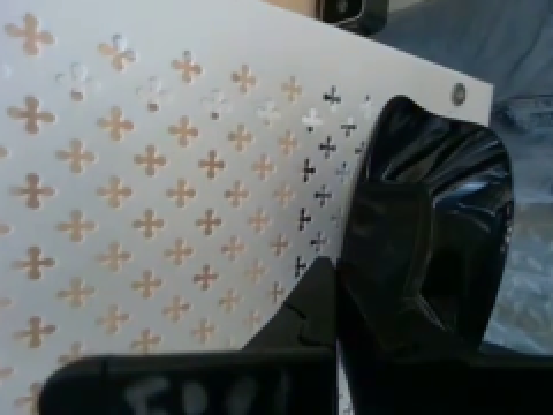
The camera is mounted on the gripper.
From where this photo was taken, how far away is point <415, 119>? About 5.1 inches.
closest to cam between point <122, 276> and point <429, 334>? Point <429, 334>.
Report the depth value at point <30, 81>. About 3.2 inches.
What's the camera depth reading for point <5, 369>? About 3.4 inches.
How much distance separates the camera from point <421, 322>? About 2.6 inches.
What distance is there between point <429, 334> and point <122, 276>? About 2.9 inches.
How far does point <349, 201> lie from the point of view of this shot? About 5.1 inches.
